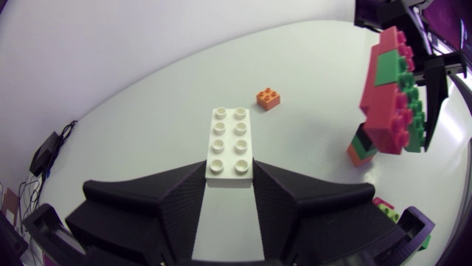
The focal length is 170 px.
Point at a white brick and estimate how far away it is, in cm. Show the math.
Position in the image: (230, 144)
Endpoints: (208, 143), (251, 143)
Span in the image = 251 - 208 = 43 px
Actual span ≈ 3.1 cm
Depth = focal length * actual span / span in the image = 170 * 3.1 / 43 = 12.3 cm
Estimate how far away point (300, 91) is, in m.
0.304
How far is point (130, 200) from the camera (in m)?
0.037
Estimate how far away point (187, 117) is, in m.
0.326
